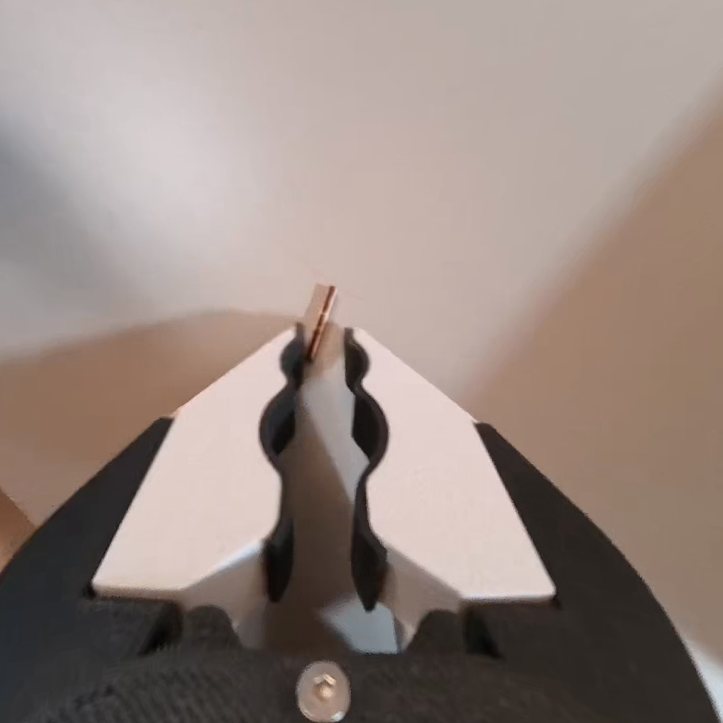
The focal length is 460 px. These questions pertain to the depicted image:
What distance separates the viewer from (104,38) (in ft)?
0.62

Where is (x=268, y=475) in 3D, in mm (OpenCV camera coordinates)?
(-17, 20, 80)

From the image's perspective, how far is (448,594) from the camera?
0.211 feet

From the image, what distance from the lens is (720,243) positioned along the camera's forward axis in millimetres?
177

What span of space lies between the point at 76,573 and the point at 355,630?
96 mm

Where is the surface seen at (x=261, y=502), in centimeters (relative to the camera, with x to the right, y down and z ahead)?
(-1.7, 2.3, 7.5)

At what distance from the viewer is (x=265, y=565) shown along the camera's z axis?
0.224ft

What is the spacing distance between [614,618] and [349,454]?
9.4cm

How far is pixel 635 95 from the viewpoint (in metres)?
0.19

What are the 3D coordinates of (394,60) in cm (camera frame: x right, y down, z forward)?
(1.2, -12.2, 19.4)

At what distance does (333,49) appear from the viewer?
194mm

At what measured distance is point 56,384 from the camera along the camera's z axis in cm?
14.8

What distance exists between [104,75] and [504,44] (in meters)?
0.16

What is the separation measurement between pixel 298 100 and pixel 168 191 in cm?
6.4

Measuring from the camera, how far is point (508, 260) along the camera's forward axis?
17.1 centimetres

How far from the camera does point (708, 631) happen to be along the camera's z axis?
141mm

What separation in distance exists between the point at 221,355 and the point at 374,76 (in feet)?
0.42
